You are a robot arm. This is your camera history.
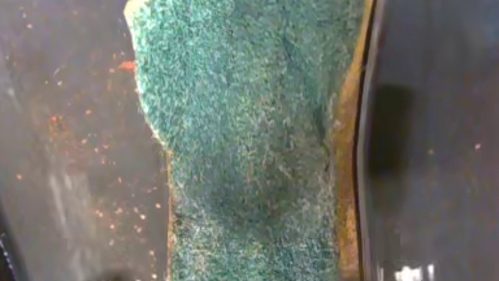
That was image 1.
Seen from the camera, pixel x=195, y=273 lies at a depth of 4.4 in.
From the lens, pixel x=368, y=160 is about 4.5 in away.
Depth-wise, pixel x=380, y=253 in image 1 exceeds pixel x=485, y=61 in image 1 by 0.8 in.
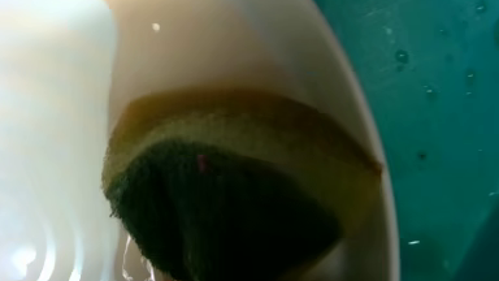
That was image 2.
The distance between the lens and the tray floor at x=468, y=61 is 3.7 in.
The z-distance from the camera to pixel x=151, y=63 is 3.8 in.
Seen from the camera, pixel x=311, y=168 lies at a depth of 3.6 in.
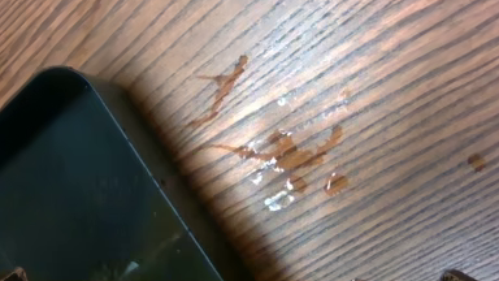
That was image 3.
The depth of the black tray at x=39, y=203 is 10.3 in.
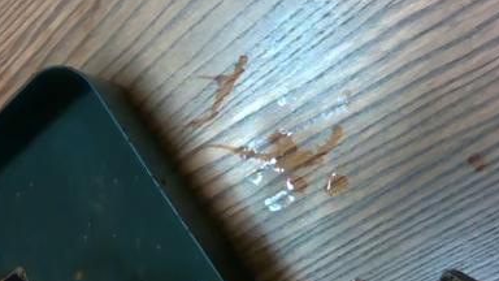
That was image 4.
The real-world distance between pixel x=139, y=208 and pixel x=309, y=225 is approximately 3.9 in.
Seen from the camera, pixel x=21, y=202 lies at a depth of 10.4 in.
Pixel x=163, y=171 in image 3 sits 8.6 in from the camera.
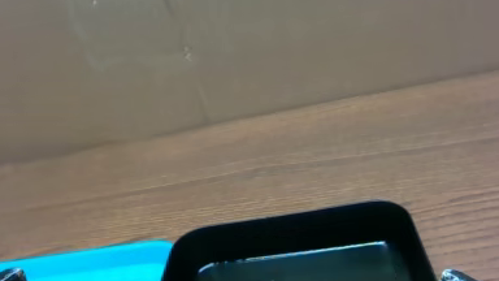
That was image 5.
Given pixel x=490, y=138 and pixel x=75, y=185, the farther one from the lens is pixel x=75, y=185.
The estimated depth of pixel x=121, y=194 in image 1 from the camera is 5.1 in.
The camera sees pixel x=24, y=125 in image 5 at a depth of 27.8 in.
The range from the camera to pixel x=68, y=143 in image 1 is 5.0 in.
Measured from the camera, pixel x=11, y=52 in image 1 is 4.7 in away.
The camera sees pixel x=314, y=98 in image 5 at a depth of 24.9 in.
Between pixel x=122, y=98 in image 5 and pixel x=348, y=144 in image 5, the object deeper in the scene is pixel x=122, y=98 in image 5.
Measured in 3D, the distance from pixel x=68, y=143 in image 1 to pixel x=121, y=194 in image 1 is 0.9 in.
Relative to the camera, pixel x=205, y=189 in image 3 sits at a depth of 9.4 in.
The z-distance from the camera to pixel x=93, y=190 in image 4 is 9.8 in.
